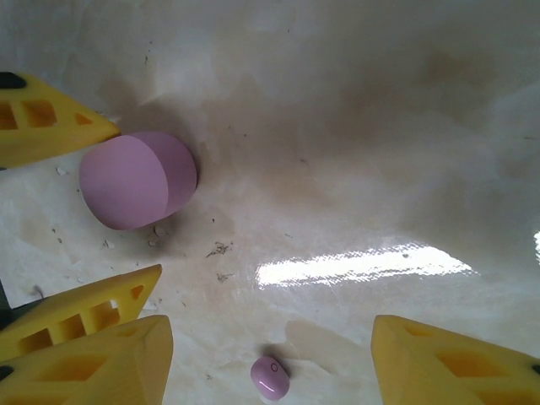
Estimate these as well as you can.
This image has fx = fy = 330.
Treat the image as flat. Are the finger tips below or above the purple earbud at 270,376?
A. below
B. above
B

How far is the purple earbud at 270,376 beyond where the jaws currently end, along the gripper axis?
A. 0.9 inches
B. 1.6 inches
B

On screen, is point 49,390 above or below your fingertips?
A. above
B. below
B

